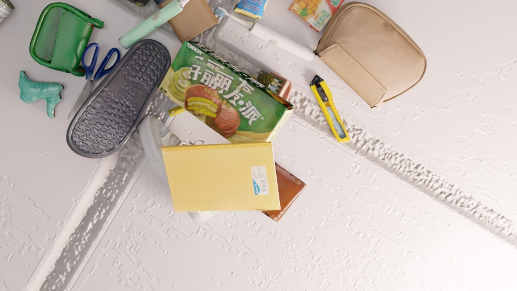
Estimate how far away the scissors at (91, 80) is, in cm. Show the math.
Edges: (120, 52), (68, 116)
True span parallel to the image plane ≈ 16.5 cm
Span in pixels = √((120 - 68)² + (116 - 52)²) = 82 px
Focal length ≈ 500 px
Depth = focal length × true span / span in pixels = 500 × 16.5 / 82 = 100.6 cm
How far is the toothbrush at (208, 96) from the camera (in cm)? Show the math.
Edges: (162, 89), (263, 103)
True span parallel to the image plane ≈ 20.8 cm
Span in pixels = √((263 - 162)² + (103 - 89)²) = 102 px
Depth = focal length × true span / span in pixels = 500 × 20.8 / 102 = 102.0 cm
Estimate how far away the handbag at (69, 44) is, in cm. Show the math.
Edges: (76, 8), (52, 69)
True span parallel to the image plane ≈ 12.8 cm
Span in pixels = √((76 - 52)² + (69 - 8)²) = 66 px
Depth = focal length × true span / span in pixels = 500 × 12.8 / 66 = 97.0 cm
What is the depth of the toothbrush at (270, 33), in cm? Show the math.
Edges: (215, 9), (314, 57)
True span parallel to the image plane ≈ 21.8 cm
Span in pixels = √((314 - 215)² + (57 - 9)²) = 110 px
Depth = focal length × true span / span in pixels = 500 × 21.8 / 110 = 99.1 cm
